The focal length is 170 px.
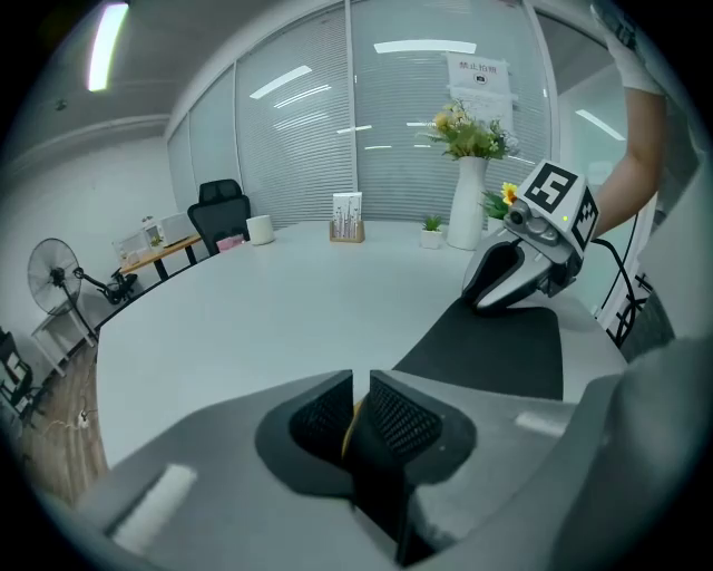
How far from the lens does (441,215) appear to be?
0.83 m

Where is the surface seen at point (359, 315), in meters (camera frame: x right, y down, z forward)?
(-0.001, 0.034, 0.203)

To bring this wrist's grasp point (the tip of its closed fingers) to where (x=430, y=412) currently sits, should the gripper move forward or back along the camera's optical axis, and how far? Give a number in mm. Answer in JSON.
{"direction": "back", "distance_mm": 48}

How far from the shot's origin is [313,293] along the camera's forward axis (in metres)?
0.25

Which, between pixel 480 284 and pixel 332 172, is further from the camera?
pixel 332 172

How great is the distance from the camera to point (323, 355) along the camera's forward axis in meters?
0.15

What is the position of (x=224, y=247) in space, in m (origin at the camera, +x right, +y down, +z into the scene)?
(-0.980, -0.295, 1.010)

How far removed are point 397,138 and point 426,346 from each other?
100.4 centimetres

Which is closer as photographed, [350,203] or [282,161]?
[350,203]

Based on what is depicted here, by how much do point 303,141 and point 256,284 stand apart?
1.10 meters

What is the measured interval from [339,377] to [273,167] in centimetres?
144.2

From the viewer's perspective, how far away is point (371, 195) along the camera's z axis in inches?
35.71

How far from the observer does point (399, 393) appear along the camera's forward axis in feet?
0.27

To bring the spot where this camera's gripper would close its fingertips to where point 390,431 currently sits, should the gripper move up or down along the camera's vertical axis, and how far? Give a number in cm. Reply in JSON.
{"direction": "down", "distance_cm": 4.0}

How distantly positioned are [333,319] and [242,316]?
0.435 feet

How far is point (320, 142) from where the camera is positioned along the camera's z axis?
82.0 cm

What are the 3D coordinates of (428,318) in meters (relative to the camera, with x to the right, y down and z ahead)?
(0.082, 0.037, 0.190)

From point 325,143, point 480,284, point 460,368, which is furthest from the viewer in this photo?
point 325,143

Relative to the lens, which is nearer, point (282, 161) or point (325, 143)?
point (325, 143)

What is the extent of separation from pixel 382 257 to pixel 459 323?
23.0cm

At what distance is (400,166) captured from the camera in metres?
0.77

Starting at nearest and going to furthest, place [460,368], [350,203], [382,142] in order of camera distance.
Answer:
[460,368]
[350,203]
[382,142]

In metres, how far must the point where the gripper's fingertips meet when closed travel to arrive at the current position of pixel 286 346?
0.10

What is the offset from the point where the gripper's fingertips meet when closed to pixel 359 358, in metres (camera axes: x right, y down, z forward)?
(-0.008, 0.012, 0.039)

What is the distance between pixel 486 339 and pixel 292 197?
1321 millimetres

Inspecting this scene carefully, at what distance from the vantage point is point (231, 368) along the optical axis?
134 millimetres

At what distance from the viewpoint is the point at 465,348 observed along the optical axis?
14.6 centimetres
